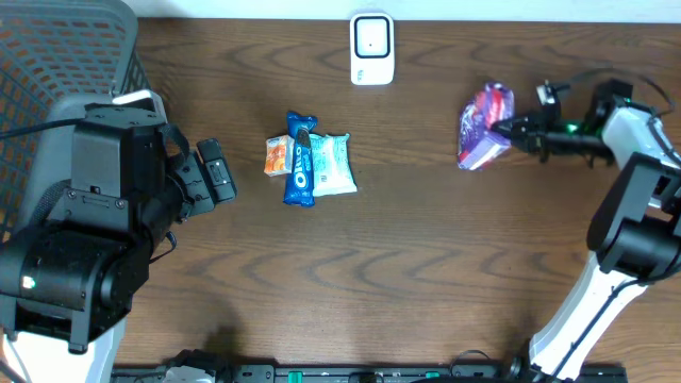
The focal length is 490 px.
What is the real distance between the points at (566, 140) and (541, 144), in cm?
4.0
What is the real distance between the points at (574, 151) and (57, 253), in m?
0.781
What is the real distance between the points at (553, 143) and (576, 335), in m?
0.338
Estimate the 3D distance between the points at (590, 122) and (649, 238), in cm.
26.7
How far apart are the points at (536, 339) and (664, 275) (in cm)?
20.7
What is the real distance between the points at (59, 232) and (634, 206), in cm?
56.1
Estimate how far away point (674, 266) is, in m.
0.542
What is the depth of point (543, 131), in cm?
80.4
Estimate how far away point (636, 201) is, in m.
0.540
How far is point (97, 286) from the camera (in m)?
0.316
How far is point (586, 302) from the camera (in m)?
0.605
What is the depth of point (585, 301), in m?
0.605
